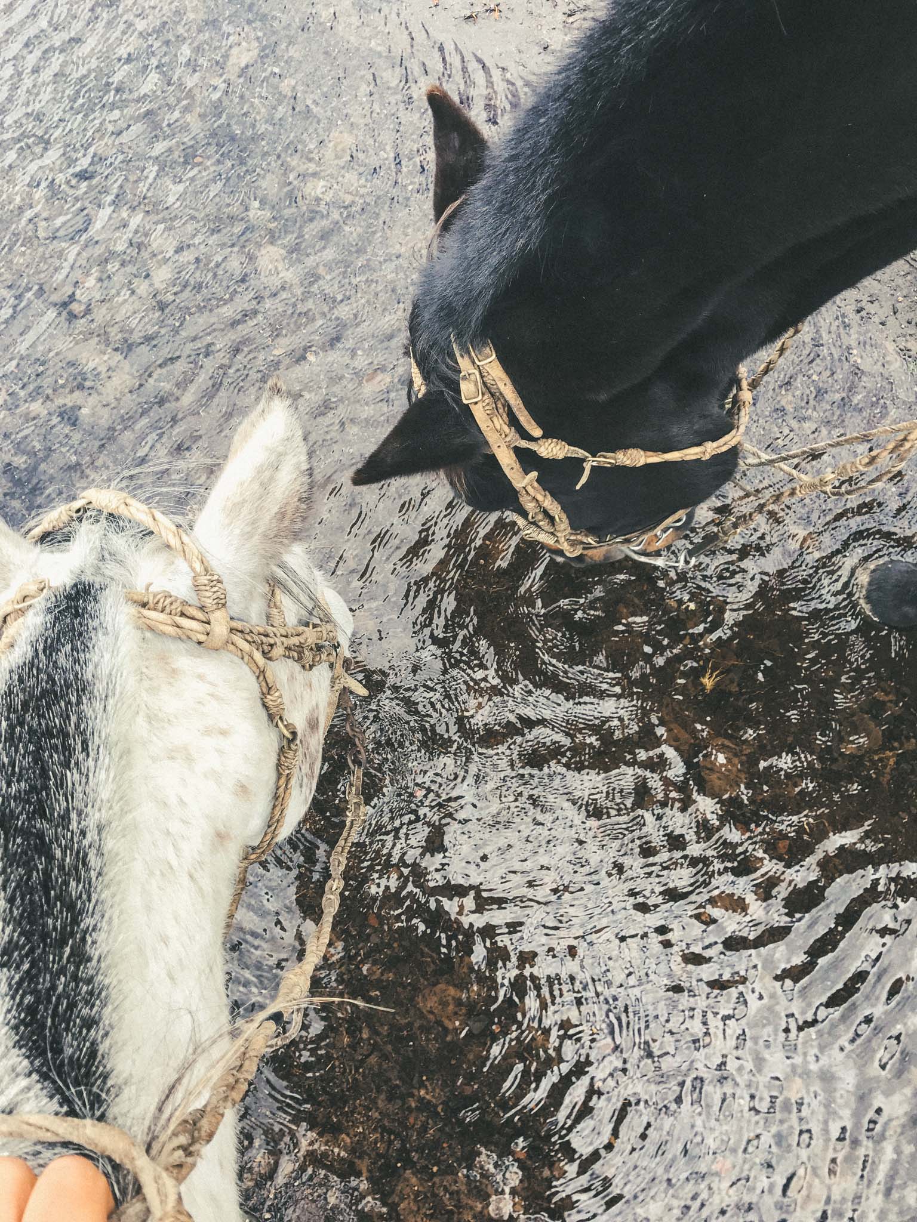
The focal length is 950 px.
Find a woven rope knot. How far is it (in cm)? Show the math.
Position in the image: (214, 607)
Edge pixels: (207, 573), (220, 648)
Size in pixels = √((220 − 207)² + (648 − 573)²) = 76 px
True size ≈ 5.6 cm
Distance = focal length × true size ÷ size in pixels = 950 × 5.6 ÷ 76 = 70.0 cm
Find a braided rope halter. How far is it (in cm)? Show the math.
Position in the image: (528, 490)
Edge pixels: (418, 395), (726, 450)
Size in pixels = √((726 − 418)² + (450 − 395)²) = 313 px
True size ≈ 32.2 cm
Distance = focal length × true size ÷ size in pixels = 950 × 32.2 ÷ 313 = 97.7 cm
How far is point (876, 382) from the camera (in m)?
1.522
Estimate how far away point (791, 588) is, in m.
1.377
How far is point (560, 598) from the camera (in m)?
1.390
